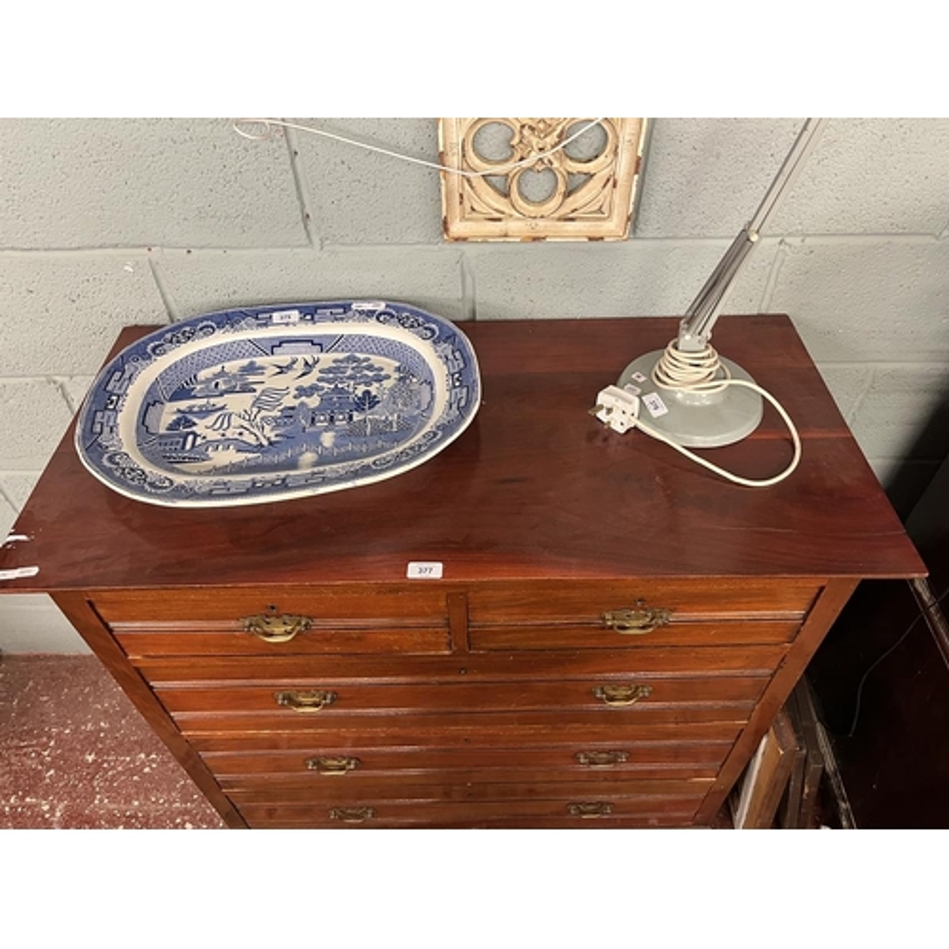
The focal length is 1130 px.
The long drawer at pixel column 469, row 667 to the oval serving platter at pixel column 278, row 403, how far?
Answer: 0.43 meters
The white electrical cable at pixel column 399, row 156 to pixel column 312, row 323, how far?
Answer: 0.26 meters
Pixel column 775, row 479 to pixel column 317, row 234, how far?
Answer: 0.69 meters
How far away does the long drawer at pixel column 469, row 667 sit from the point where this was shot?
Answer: 1.47 meters
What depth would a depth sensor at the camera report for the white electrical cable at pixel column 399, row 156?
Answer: 1.47 meters
